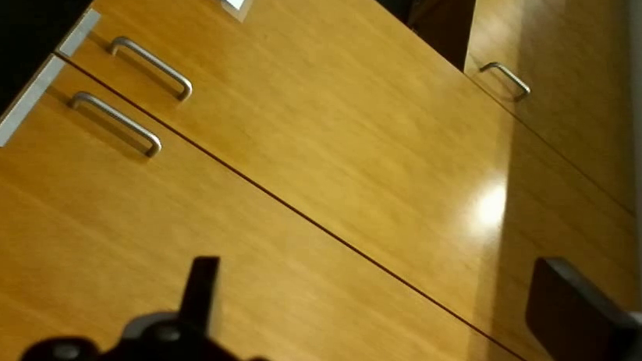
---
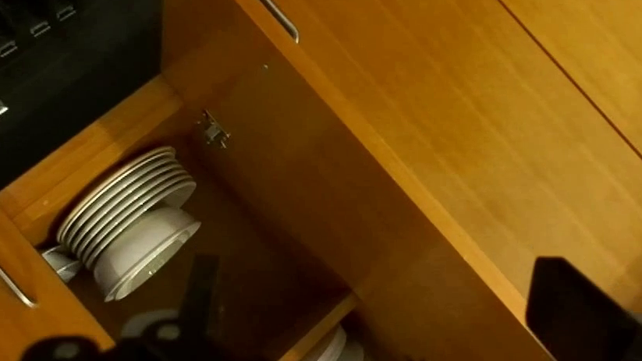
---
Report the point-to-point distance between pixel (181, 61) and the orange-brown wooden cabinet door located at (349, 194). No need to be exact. Around 28 cm, point to point.
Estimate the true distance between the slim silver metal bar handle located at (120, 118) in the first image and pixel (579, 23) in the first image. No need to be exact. 115 cm or so.
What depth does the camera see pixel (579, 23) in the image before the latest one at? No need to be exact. Pixel (579, 23) in the image before the latest one sits about 137 cm away.
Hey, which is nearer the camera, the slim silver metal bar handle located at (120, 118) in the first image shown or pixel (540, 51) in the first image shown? The nearer one is the slim silver metal bar handle located at (120, 118) in the first image shown.
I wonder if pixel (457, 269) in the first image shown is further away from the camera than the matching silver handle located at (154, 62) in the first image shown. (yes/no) Yes
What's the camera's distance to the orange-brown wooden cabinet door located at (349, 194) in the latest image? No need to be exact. I'd estimate 59 cm.
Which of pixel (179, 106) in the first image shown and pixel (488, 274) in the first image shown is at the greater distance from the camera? It would be pixel (488, 274) in the first image shown.
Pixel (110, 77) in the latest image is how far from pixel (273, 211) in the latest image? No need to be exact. About 52 cm apart.
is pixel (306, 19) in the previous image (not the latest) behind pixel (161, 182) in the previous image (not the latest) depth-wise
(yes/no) Yes
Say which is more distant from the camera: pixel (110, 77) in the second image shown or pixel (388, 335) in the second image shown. Pixel (110, 77) in the second image shown is further.
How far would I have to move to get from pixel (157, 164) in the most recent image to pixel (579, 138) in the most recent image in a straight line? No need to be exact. Roughly 63 cm in a straight line.
